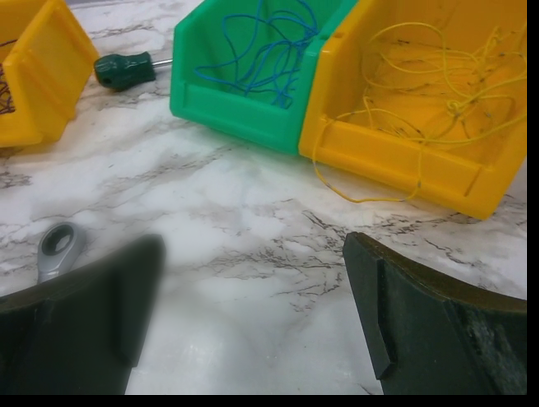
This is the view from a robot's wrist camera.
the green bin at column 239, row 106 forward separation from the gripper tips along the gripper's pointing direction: 0.121m
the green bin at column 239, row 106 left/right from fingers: left 0.012m
